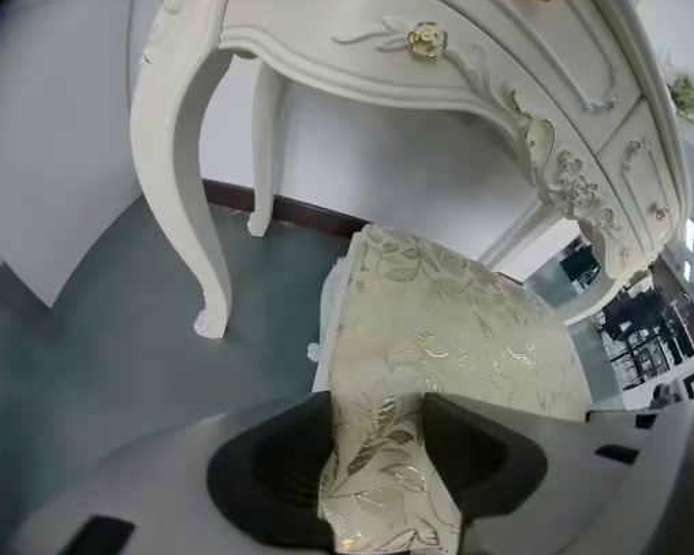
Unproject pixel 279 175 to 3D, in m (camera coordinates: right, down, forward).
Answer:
(-0.246, -0.362, 0.703)

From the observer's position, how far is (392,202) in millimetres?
747

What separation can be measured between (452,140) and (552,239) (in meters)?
0.698

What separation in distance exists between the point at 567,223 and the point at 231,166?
1.309m

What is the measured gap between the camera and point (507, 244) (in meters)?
0.705

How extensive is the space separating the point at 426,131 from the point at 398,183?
199 millimetres

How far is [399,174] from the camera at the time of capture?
65.4 centimetres

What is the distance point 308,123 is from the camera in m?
0.552

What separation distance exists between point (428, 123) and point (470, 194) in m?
0.312

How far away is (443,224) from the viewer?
0.796 metres

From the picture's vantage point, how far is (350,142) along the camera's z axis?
589 mm

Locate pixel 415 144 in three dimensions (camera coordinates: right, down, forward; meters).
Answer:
(0.199, -0.418, 0.560)

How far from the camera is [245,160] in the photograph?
624 millimetres

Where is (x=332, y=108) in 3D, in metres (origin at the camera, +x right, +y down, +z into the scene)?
(-0.056, -0.481, 0.511)

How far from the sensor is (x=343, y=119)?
0.534 m

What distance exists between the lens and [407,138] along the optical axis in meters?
0.551

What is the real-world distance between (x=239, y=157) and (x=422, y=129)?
0.580 meters

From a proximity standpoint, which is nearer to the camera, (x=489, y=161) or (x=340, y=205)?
(x=489, y=161)

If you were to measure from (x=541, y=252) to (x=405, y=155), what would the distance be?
838 millimetres
